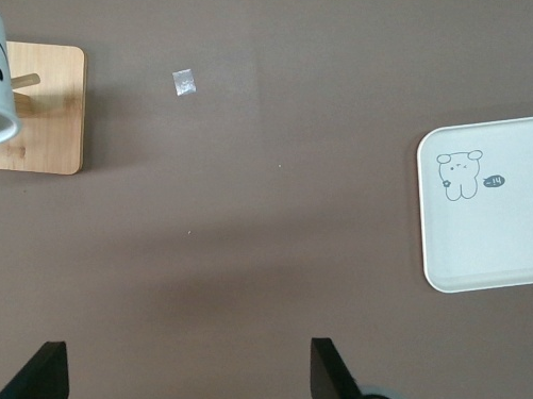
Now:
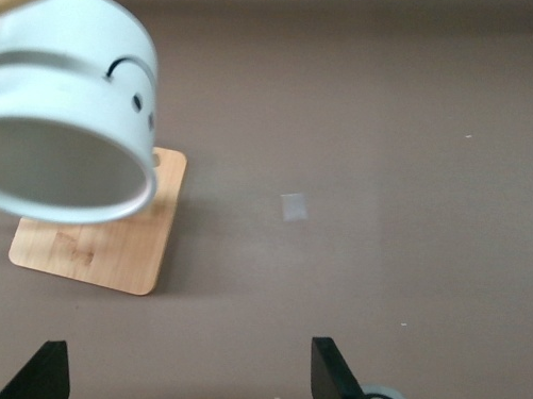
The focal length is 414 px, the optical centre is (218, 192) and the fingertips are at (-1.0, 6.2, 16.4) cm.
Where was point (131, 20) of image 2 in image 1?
out of view
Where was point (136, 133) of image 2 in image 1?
out of view
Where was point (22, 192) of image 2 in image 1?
out of view
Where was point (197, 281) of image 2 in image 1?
[114, 156]
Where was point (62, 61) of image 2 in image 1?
out of view
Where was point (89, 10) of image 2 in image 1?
out of view
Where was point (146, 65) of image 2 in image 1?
out of view
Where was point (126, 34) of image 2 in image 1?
out of view
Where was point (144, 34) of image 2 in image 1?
out of view
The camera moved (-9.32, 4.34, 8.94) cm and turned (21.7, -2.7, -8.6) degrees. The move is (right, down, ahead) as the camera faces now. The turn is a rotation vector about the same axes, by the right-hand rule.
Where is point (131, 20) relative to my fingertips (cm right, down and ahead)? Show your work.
Same point in image 1: out of view, so can't triangulate
Depth ≈ 21.1 cm
Right of the camera = (x - centre x) · depth / focal length = (131 - 218) · 21.1 / 414 = -4.4 cm
Down from the camera = (y - centre y) · depth / focal length = (20 - 192) · 21.1 / 414 = -8.8 cm
Offset = (right, down, depth) - fingertips = (-4.4, -8.8, 21.1) - (-1.0, 6.2, 16.4) = (-3.4, -15.0, 4.7) cm
Is that point where the fingertips would close? no
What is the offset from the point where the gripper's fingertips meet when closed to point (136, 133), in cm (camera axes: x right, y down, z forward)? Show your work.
Same point in image 1: out of view, so can't triangulate
Depth ≈ 18.4 cm
Right of the camera = (x - centre x) · depth / focal length = (136 - 218) · 18.4 / 414 = -3.6 cm
Down from the camera = (y - centre y) · depth / focal length = (133 - 192) · 18.4 / 414 = -2.6 cm
Offset = (right, down, depth) - fingertips = (-3.6, -2.6, 18.4) - (-1.0, 6.2, 16.4) = (-2.6, -8.8, 2.0) cm
Is that point where the fingertips would close? no
